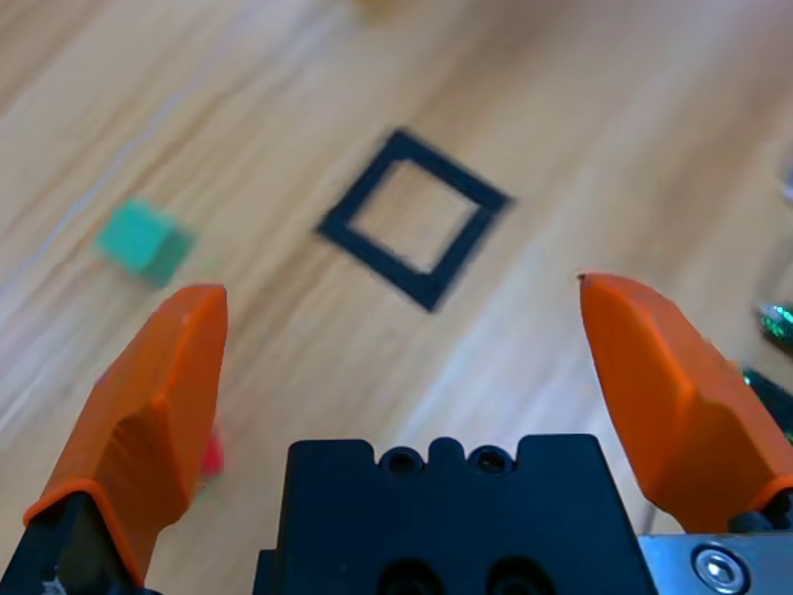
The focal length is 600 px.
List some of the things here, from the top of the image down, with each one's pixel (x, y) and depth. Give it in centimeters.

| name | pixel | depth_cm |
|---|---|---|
| green cube | [148, 244] | 38.3 |
| black square frame | [428, 289] | 40.6 |

